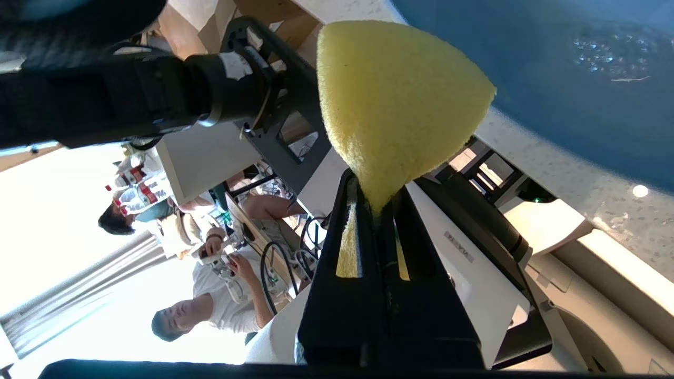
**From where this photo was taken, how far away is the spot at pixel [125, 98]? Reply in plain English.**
Around 307 mm.

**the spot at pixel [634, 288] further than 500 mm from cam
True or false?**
true

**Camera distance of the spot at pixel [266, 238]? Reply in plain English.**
Looks like 1592 mm.

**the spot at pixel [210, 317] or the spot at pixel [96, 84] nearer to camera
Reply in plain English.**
The spot at pixel [96, 84] sits closer.

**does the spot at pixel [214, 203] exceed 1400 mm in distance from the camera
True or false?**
true

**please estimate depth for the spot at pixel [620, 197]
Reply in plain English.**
Somewhere near 211 mm.

